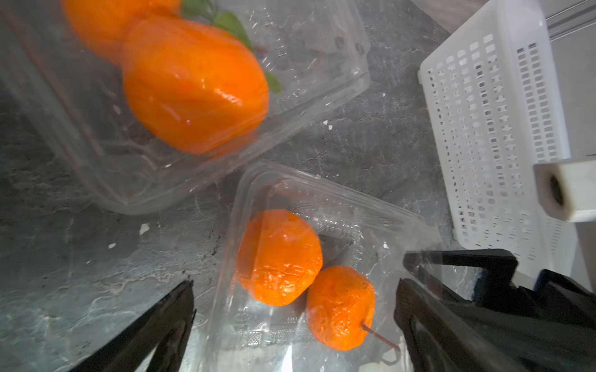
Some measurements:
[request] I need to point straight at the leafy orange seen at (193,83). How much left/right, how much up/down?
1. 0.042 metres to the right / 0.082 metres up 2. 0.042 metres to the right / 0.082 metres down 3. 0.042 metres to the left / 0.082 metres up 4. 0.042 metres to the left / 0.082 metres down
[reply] 3.
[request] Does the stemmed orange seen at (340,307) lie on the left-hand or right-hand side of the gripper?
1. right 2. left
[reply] 1.
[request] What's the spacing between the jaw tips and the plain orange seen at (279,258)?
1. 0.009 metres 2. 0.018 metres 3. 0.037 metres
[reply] 3.
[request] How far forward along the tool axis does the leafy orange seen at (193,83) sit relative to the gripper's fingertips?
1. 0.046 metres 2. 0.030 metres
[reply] 2.
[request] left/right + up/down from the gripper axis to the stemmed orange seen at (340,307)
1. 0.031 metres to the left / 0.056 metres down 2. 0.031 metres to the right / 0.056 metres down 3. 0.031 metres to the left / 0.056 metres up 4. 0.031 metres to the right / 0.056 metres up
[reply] 2.
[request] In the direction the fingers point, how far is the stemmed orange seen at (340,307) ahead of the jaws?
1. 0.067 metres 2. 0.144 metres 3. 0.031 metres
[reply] 3.
